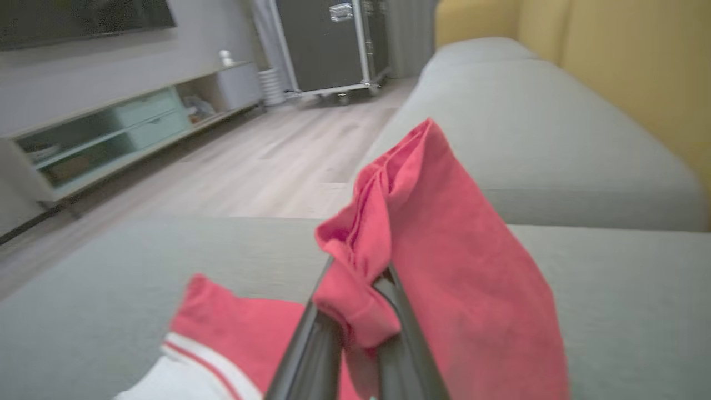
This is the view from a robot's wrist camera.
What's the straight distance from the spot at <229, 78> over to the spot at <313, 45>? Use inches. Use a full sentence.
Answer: The straight-line distance between the spot at <229, 78> and the spot at <313, 45> is 30.9 inches.
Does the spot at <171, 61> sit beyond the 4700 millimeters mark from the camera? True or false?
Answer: false
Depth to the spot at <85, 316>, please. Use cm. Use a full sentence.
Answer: The z-distance from the camera to the spot at <85, 316> is 28.5 centimeters.
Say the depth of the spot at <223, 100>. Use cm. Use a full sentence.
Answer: The spot at <223, 100> has a depth from the camera of 237.7 centimeters.
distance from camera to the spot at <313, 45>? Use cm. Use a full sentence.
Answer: The estimated depth of the spot at <313, 45> from the camera is 226.3 centimeters.
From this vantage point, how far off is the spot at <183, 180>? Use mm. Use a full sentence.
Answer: From the lens, the spot at <183, 180> is about 1671 millimeters away.
